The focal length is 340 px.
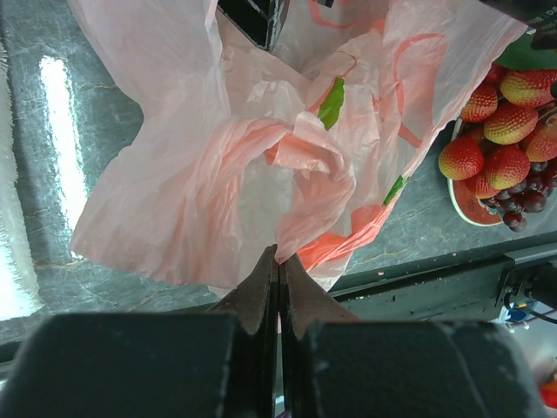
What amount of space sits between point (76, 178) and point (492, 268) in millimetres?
548

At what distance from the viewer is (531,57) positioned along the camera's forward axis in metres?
0.252

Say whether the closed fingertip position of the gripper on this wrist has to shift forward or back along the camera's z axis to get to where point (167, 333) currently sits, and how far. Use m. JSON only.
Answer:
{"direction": "back", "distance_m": 0.117}

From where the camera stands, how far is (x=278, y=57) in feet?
0.820

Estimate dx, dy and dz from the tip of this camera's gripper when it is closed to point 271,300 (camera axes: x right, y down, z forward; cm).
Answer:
(-0.1, 0.5, -6.1)

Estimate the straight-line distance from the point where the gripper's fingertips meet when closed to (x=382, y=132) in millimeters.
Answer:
99

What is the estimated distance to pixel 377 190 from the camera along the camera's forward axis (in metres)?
0.194

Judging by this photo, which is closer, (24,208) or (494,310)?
(24,208)

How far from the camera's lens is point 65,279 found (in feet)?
0.820

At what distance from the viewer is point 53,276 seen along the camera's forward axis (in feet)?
0.805

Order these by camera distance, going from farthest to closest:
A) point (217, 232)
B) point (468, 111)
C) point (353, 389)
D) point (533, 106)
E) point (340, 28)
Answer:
point (468, 111) > point (533, 106) > point (340, 28) > point (217, 232) > point (353, 389)

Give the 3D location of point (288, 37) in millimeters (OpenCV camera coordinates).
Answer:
(4, -126, 247)

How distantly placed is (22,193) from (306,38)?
0.222 metres

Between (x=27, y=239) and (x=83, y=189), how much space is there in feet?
0.151

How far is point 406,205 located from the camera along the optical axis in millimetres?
379

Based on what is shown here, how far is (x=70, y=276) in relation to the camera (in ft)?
0.821

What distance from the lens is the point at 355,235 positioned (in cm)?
18.0

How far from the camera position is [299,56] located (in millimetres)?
253

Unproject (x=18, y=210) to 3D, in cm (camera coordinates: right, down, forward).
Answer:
(-15.8, 0.0, 20.1)

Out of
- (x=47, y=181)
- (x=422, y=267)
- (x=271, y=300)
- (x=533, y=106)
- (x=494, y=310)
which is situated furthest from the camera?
(x=494, y=310)

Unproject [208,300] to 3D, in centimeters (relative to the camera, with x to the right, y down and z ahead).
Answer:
(-6.9, 8.2, 31.2)

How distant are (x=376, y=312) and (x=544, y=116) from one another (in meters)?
0.271

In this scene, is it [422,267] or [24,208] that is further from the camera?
[422,267]

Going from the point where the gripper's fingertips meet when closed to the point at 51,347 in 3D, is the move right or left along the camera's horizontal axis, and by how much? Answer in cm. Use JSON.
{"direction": "left", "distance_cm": 2.0}

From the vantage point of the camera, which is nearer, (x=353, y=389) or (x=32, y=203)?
(x=353, y=389)

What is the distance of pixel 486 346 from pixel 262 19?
0.165m

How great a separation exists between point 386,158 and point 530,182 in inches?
9.94
